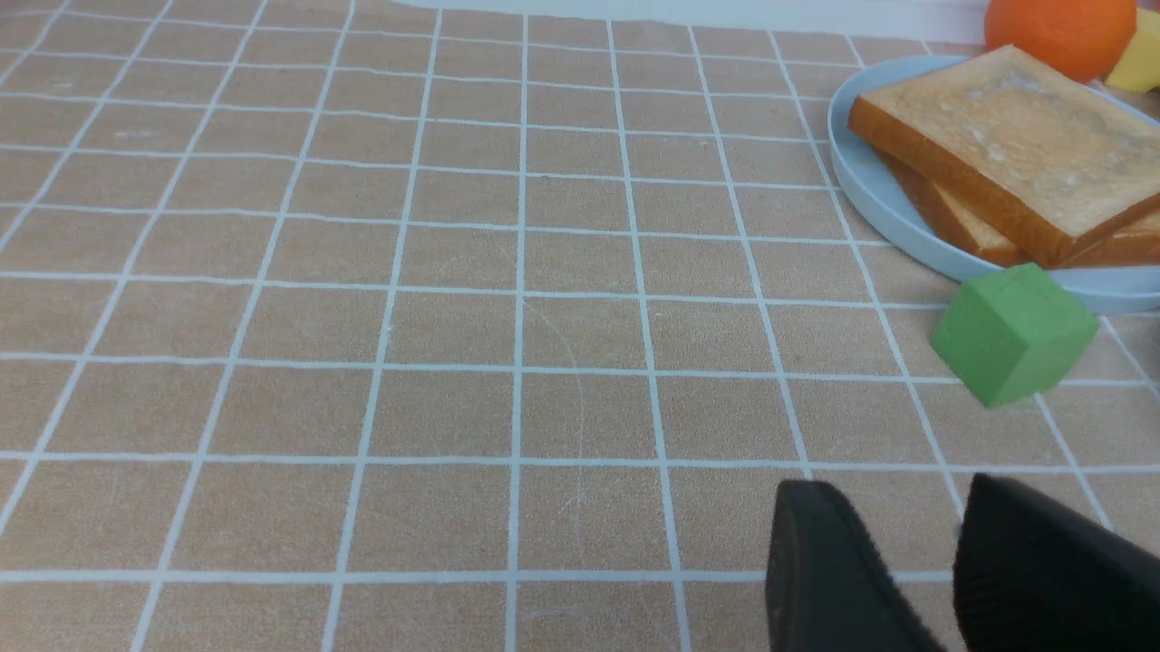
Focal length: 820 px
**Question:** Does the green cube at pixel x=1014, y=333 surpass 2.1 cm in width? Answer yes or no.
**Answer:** yes

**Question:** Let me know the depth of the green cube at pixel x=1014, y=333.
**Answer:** The green cube at pixel x=1014, y=333 sits about 27.7 cm away.

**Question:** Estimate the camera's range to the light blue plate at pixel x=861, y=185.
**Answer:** About 35.1 cm.

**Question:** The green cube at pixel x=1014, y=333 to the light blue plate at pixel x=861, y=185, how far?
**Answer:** I'd say 10.2 cm.

